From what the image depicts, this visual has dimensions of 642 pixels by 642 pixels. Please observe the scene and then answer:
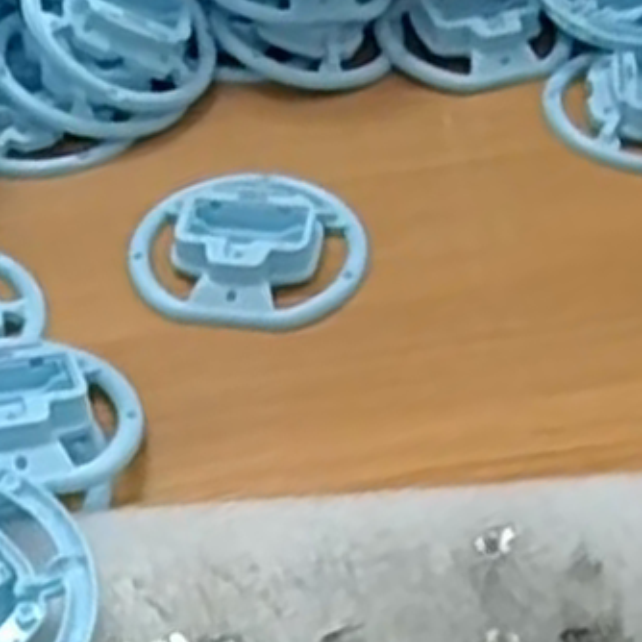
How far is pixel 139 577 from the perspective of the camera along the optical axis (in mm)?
487

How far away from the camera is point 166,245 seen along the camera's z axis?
23.96 inches

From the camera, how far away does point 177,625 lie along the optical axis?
18.65 inches

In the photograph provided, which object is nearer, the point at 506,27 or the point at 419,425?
the point at 419,425

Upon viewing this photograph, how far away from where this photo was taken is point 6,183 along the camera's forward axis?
0.65 m

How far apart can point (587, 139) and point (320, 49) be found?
0.14 meters

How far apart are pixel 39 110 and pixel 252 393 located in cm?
19.8

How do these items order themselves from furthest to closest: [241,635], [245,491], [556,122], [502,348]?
[556,122] > [502,348] > [245,491] > [241,635]

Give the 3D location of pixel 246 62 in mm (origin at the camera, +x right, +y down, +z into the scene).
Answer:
(-38, -131, 696)

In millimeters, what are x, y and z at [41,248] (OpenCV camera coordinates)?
(-126, -33, 620)

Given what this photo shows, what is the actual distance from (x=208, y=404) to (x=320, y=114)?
0.623 feet

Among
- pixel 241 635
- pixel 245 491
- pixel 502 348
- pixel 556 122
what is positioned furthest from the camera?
pixel 556 122

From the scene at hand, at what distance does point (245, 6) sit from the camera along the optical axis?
0.70 meters

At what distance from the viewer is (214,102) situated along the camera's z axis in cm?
69.2

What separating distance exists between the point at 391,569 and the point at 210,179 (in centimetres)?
22.4

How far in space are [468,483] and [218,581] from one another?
3.90 inches

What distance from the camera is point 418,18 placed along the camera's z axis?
0.72 metres

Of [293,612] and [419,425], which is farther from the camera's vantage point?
[419,425]

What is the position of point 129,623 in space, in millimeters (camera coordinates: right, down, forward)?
(-65, 103, 475)

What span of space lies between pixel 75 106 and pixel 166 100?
45mm

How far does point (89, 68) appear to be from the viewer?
663 millimetres

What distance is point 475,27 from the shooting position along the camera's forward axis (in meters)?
0.71

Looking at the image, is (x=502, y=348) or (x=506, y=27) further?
(x=506, y=27)
